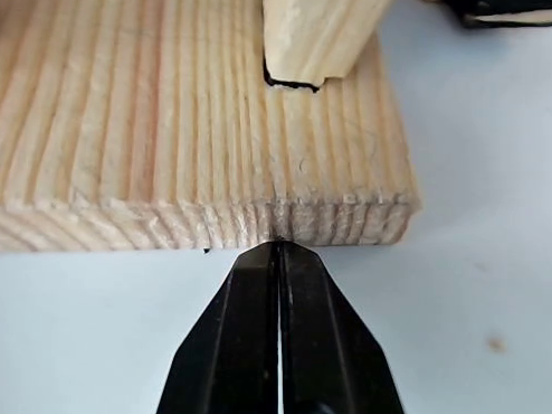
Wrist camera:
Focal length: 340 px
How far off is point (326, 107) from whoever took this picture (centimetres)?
9.1 cm
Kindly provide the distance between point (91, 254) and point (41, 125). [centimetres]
3.7 cm
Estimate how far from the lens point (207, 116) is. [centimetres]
8.9 cm
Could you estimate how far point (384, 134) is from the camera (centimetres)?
8.8 cm
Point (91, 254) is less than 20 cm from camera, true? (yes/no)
yes
